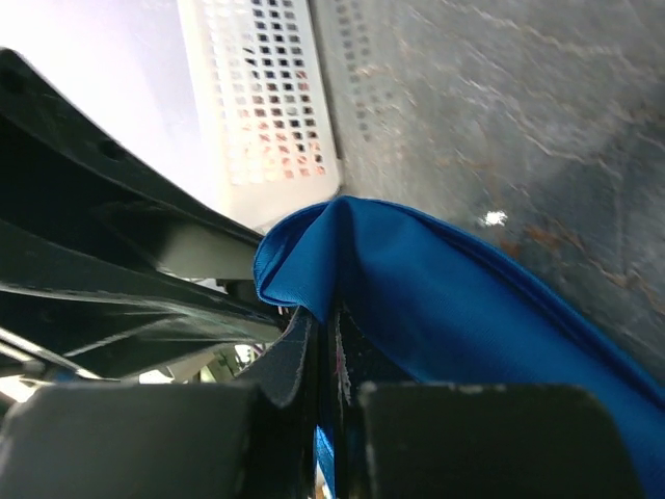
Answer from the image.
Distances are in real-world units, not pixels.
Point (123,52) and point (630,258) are 26.2 inches apart.
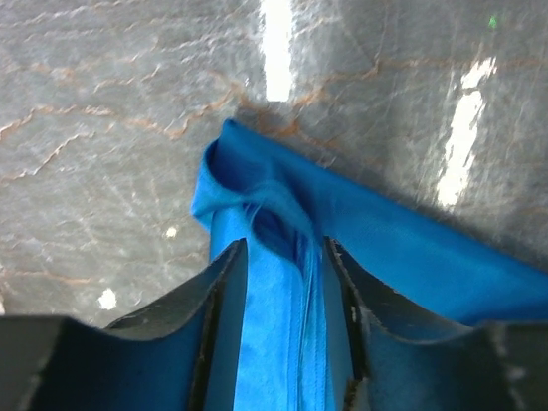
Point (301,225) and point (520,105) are 3.6 inches apart.
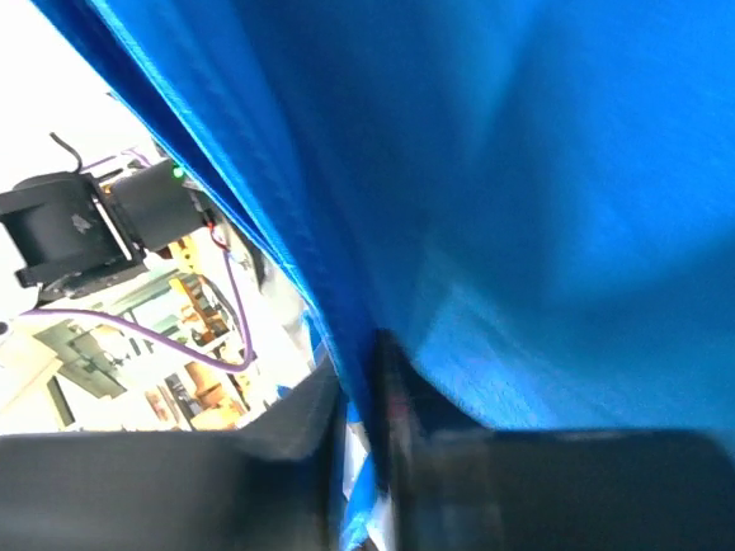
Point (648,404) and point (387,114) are 3.3 inches apart.
